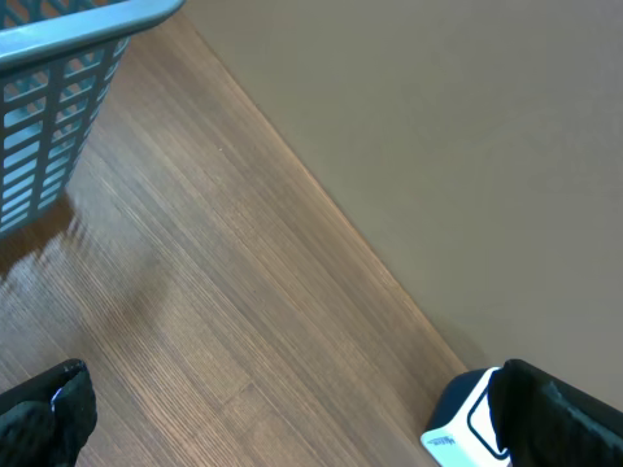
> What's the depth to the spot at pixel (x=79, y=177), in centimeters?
45.7 cm or so.
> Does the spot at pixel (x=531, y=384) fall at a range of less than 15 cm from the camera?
Yes.
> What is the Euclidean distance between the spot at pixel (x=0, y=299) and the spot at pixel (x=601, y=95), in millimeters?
About 582 mm, straight-line.
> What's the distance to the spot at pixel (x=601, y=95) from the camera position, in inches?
Looks like 15.7 in.
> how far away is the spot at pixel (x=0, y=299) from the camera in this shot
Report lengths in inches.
14.4 in, roughly.
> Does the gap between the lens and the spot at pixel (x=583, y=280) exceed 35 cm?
Yes.
